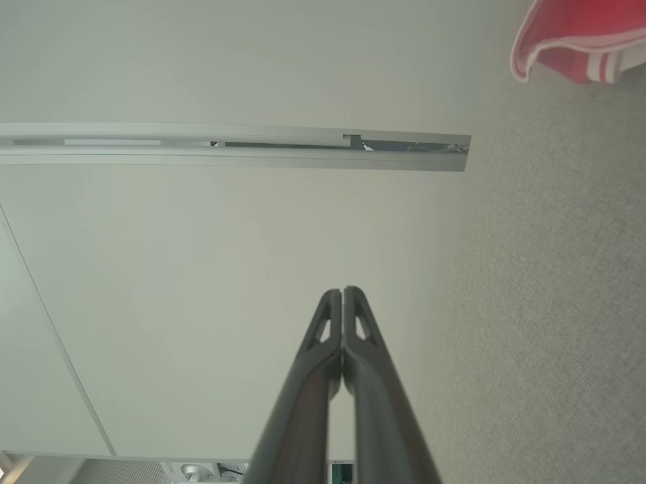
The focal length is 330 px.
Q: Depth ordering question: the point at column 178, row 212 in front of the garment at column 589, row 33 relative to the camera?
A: no
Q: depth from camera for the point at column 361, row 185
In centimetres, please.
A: Around 70.0cm.
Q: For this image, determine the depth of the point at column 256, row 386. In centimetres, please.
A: 93.2cm or so.
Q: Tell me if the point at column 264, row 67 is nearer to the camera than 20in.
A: no
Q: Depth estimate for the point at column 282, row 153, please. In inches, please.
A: Somewhere near 27.3in.
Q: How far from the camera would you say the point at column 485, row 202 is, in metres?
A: The depth is 0.310m.
